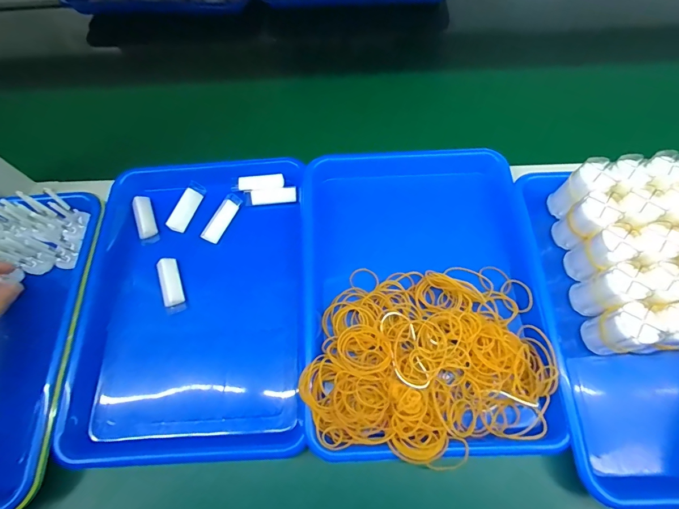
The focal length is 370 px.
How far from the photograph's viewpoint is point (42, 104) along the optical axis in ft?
1.842

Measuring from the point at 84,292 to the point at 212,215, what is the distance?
16.1 cm

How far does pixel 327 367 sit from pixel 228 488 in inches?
5.89

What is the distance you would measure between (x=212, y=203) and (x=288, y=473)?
0.318 meters

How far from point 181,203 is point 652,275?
1.648ft

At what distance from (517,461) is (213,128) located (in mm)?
813

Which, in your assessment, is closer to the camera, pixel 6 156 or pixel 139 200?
pixel 139 200

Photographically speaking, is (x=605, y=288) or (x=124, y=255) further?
(x=124, y=255)

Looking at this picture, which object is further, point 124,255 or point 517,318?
point 124,255

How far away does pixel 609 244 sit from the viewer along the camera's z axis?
1.132ft

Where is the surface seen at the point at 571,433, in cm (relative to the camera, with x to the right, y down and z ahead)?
(20.8, 16.1, 33.0)

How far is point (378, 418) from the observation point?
13.29 inches

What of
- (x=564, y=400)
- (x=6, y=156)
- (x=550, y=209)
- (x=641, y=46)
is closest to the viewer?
(x=564, y=400)

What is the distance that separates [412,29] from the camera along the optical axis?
0.743 m

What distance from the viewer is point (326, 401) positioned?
34.7cm

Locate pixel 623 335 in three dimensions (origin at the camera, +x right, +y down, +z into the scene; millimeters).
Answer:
(247, 71, 321)

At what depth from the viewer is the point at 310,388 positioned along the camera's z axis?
0.341m

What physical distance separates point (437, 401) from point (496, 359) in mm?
69

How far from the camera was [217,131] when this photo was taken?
834 millimetres

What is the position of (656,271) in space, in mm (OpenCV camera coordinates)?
(289, 15, 336)

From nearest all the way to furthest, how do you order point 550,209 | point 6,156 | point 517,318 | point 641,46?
point 517,318, point 550,209, point 6,156, point 641,46

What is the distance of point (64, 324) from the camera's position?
0.384m

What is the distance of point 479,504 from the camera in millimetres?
361
